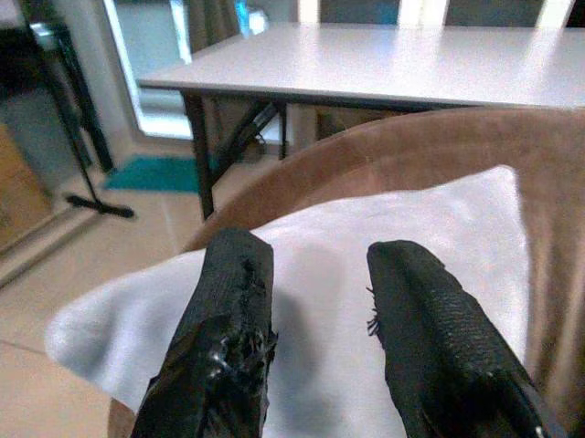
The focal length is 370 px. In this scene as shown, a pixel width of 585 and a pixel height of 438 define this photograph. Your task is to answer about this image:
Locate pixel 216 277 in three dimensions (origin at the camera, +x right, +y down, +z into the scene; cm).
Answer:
(-1.5, 1.2, 7.2)

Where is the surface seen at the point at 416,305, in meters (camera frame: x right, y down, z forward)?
(0.023, 0.017, 0.070)

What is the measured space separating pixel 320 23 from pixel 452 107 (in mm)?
698

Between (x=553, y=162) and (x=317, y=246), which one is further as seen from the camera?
(x=553, y=162)

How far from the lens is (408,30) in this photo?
916 mm

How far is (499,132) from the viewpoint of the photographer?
408 mm

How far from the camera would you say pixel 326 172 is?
1.309ft

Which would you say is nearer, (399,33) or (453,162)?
(453,162)

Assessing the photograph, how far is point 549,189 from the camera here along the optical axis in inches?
14.90

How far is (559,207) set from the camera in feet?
1.230

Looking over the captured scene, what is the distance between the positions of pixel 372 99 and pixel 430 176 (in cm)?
17.3

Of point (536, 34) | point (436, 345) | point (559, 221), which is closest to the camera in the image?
point (436, 345)

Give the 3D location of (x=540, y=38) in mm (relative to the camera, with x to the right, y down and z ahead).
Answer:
(540, -387, 811)

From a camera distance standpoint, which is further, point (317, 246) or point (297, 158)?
point (297, 158)

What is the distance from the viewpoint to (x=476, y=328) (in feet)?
0.208

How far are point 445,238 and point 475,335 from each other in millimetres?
131

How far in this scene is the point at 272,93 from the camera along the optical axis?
55.1cm

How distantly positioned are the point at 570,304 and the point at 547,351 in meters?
0.057

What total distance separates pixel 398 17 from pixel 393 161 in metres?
0.761

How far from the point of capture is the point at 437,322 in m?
0.064

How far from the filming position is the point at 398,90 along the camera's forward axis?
0.531 meters

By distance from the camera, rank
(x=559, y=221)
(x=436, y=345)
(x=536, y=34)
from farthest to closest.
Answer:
1. (x=536, y=34)
2. (x=559, y=221)
3. (x=436, y=345)
